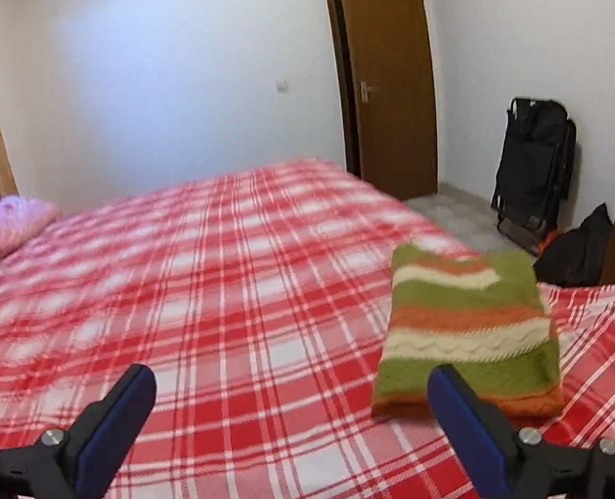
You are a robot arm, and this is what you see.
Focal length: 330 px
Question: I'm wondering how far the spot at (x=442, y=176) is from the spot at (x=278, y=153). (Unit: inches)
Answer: 59.3 inches.

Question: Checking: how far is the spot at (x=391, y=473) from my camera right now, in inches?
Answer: 9.0 inches.

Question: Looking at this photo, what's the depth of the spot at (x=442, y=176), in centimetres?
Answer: 278.6 centimetres.

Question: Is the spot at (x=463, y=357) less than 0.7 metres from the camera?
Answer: Yes.

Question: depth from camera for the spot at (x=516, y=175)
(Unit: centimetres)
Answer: 169.7 centimetres.

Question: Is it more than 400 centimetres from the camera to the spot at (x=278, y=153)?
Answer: No.

